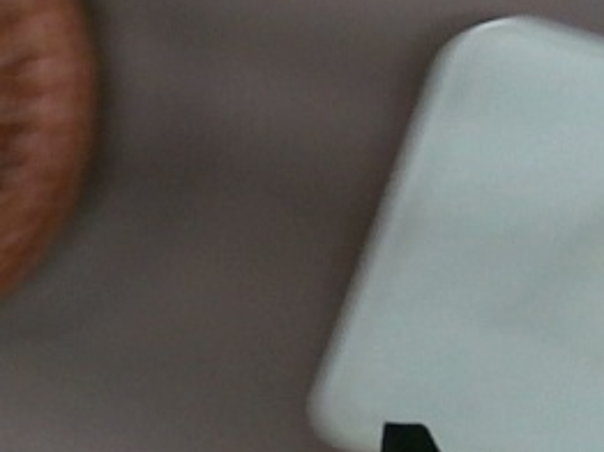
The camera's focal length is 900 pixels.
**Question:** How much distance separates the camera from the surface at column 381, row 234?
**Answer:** 0.507 m

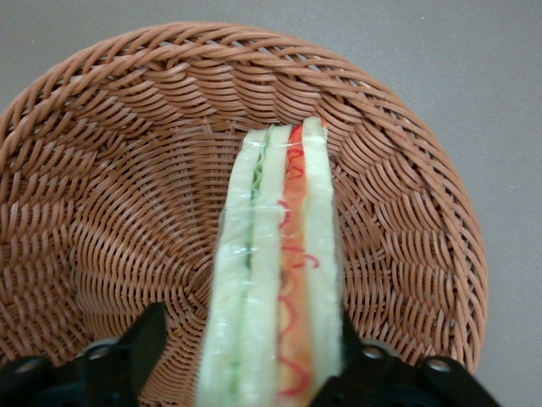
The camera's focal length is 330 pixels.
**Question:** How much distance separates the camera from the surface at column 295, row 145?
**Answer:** 0.167 m

